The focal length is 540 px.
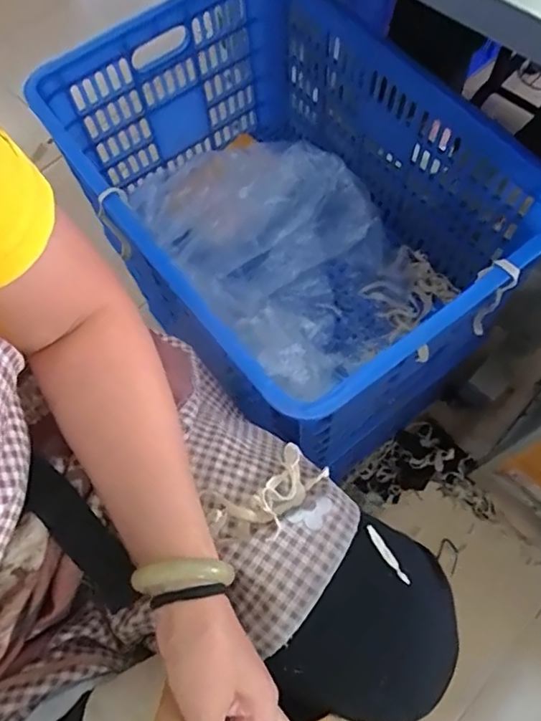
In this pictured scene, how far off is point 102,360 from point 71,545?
0.433 feet

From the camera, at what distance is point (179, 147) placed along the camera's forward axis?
3.077 feet

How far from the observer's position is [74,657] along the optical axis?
375 millimetres

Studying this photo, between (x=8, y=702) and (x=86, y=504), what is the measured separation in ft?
0.422

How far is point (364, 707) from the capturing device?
0.391m

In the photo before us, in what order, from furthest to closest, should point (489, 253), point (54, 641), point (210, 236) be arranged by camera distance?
point (210, 236) > point (489, 253) > point (54, 641)

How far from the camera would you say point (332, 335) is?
2.829 feet

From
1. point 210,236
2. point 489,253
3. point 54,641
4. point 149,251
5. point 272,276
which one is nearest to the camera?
point 54,641

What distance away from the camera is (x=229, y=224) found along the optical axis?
84.9 cm

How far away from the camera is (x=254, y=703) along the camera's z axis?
12.73 inches

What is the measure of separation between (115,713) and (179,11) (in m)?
0.843

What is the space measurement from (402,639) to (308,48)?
0.797 m

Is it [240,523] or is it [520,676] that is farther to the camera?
[520,676]

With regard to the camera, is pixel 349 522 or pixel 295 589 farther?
pixel 349 522

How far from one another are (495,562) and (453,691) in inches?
8.98

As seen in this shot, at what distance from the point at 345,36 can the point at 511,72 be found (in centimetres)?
70.2

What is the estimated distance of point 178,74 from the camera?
830 millimetres

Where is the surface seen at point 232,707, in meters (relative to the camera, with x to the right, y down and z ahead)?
(-0.023, 0.209, 0.323)

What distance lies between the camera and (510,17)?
1.529ft

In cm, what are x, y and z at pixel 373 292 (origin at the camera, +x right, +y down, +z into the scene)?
(16.8, -11.2, 87.8)

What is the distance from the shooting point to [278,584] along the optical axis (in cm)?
35.8

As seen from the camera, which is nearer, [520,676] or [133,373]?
[133,373]

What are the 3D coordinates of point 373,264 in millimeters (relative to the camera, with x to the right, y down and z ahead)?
(168, -157, 878)
